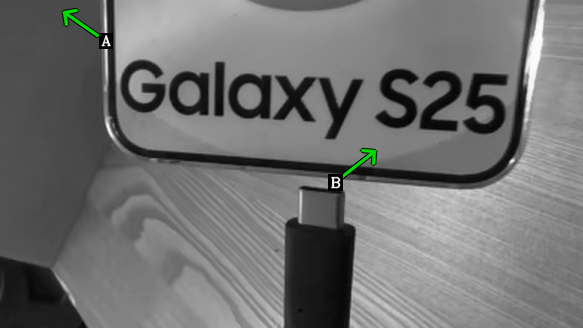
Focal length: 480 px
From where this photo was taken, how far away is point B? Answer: 6.8 centimeters
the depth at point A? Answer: 75.0 centimeters
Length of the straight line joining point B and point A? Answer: 79.9 centimeters
